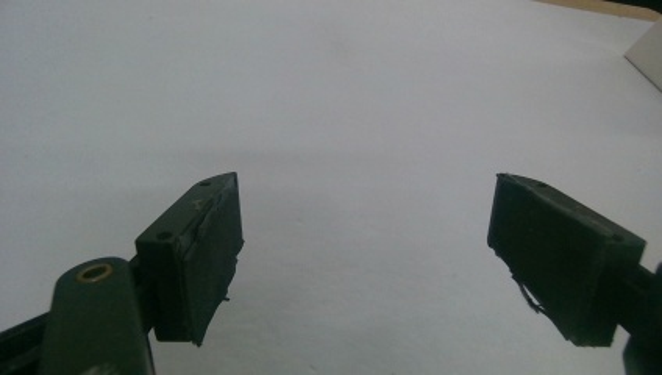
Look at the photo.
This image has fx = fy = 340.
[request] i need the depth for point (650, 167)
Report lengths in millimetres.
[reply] 251
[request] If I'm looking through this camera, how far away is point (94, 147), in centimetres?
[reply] 15.1
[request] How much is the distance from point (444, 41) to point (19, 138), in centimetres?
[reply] 30.0
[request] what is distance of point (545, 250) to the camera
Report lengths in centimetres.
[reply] 7.8
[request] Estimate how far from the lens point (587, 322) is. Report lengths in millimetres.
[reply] 69
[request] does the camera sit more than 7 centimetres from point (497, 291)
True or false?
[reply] true
